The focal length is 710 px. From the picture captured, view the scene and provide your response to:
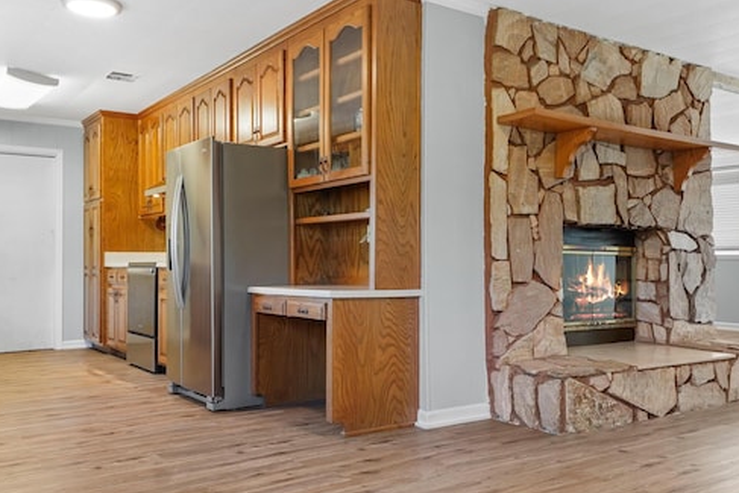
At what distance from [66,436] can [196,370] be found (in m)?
0.91

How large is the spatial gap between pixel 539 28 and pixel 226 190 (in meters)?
2.06

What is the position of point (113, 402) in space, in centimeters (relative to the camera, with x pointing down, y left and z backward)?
(96, 157, -446)

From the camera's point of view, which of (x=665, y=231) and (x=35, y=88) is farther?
(x=35, y=88)

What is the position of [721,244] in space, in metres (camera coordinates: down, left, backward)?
(-0.02, -4.41, -8.72)

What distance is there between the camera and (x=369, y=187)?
158 inches

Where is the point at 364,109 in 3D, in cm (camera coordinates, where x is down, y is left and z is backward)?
(-71, 2, -374)

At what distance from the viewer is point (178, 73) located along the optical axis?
17.9 feet

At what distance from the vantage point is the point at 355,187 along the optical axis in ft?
14.1

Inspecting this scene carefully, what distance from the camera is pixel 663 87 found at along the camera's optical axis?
4.75 meters

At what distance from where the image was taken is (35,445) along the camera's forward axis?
3.42 meters

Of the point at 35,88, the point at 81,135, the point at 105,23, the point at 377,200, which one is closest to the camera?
the point at 377,200

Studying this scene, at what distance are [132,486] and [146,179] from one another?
4.45 metres

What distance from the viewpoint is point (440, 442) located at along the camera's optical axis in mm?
3362

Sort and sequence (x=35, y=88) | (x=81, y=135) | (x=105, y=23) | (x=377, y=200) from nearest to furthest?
(x=377, y=200) < (x=105, y=23) < (x=35, y=88) < (x=81, y=135)

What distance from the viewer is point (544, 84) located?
4137mm

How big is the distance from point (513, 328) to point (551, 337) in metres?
0.29

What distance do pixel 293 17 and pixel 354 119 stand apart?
0.81 metres

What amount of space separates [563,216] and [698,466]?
1690mm

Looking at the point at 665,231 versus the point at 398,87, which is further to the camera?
the point at 665,231

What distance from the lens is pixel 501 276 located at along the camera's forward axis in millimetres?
3920

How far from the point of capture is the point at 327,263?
4.61 meters

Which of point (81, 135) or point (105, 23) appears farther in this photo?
point (81, 135)
